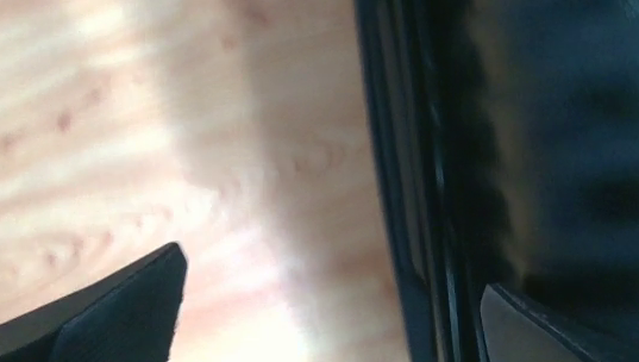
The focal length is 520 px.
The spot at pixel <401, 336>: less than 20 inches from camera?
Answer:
Yes.
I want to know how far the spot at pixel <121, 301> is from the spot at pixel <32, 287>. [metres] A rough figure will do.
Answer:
0.22 metres.
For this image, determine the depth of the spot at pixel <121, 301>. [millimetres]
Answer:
112 millimetres.
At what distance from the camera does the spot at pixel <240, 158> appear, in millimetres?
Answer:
287 millimetres.
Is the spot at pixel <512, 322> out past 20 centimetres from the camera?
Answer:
No.
